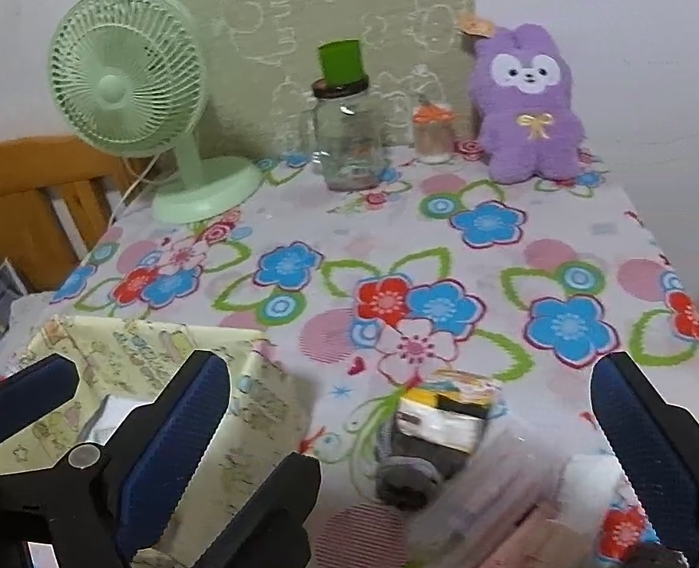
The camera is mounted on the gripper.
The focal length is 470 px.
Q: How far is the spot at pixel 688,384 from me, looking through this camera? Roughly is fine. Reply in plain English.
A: 285 millimetres from the camera.
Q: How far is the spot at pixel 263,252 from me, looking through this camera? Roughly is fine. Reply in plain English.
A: 525 millimetres from the camera.
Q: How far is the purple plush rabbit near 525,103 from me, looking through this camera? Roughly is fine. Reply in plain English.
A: 513 millimetres from the camera.
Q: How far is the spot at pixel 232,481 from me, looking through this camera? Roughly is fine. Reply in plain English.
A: 223 millimetres from the camera.
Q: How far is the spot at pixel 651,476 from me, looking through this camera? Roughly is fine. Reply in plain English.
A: 75 millimetres from the camera.
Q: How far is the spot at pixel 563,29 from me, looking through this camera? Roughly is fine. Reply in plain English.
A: 545 millimetres from the camera.
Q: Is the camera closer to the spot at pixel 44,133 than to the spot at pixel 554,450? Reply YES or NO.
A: NO.
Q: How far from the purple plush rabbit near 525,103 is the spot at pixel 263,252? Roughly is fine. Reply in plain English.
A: approx 357 millimetres
